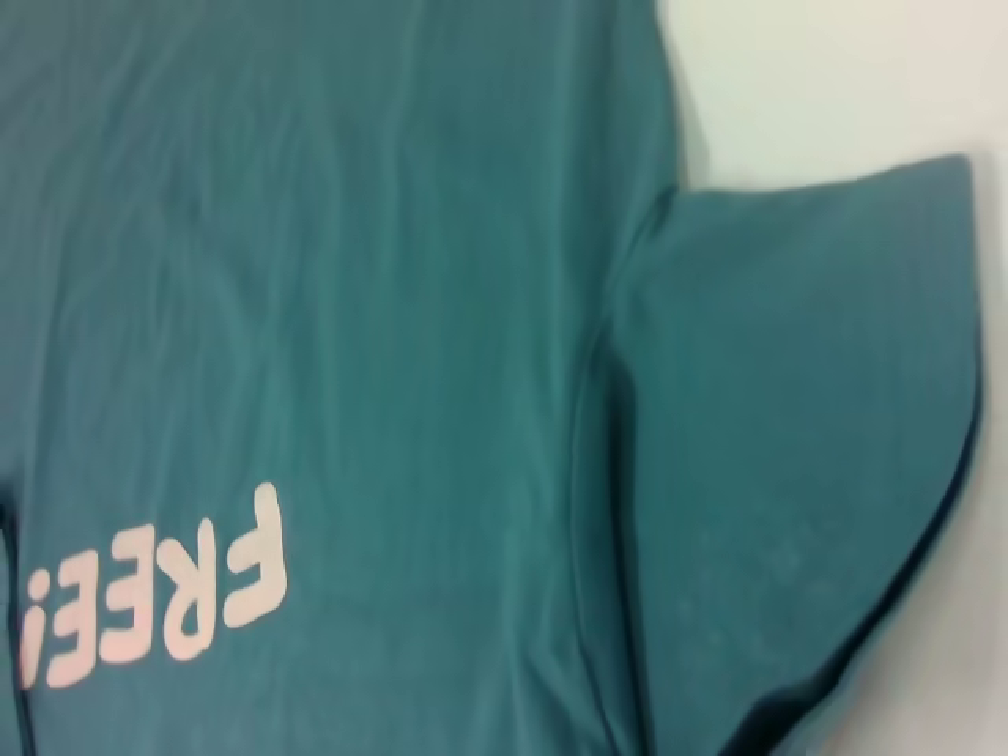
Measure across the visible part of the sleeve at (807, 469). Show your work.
Physical span ≈ 12.8 cm
Edges: (778, 193), (831, 692)
Span in pixels = √((831 − 778)² + (692 − 193)²) = 502 px
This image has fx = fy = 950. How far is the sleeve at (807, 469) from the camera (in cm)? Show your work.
Distance = focal length × physical span ÷ span in pixels = 950 × 12.8 ÷ 502 = 24.2 cm
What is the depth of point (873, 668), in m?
0.215
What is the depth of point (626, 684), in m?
0.245
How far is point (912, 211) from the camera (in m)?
0.235
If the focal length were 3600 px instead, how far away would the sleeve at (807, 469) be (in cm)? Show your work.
Distance = focal length × physical span ÷ span in pixels = 3600 × 12.8 ÷ 502 = 91.8 cm
